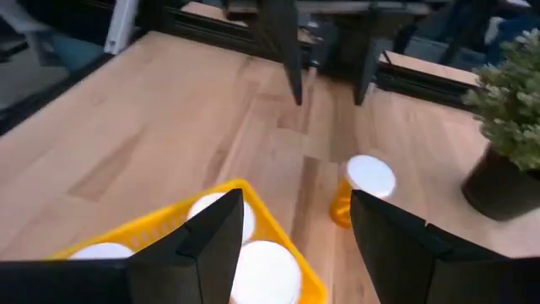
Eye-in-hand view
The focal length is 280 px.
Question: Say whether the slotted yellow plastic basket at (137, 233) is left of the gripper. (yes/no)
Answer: yes

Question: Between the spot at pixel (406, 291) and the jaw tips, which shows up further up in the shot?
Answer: the jaw tips

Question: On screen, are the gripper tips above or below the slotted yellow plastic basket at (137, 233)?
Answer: above

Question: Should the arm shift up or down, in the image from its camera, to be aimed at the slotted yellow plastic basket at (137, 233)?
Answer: down

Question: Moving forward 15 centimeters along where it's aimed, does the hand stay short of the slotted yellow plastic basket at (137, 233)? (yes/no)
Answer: no

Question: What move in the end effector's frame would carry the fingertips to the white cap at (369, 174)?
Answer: 7.4 centimeters right / 4.9 centimeters down / 12.8 centimeters forward

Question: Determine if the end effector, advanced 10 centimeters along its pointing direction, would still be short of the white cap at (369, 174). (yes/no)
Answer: yes

